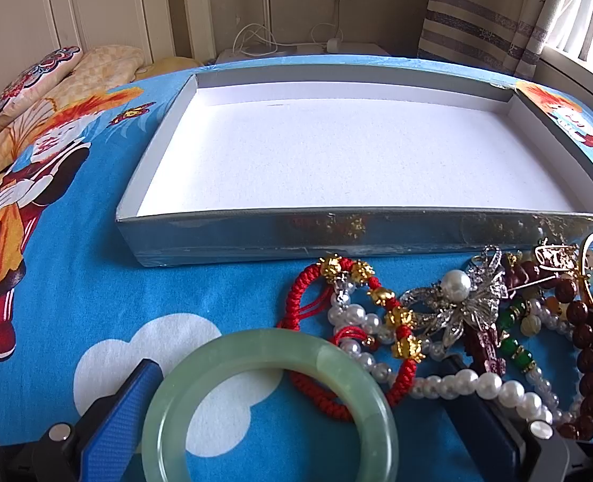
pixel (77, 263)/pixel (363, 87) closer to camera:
Pixel (77, 263).
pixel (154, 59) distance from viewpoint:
86.3 cm.
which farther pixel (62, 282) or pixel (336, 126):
Pixel (336, 126).
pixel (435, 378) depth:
9.3 cm.
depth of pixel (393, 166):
18.8 cm.
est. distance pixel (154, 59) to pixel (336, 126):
95.1 cm.
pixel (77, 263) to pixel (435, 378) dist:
17.5 cm.
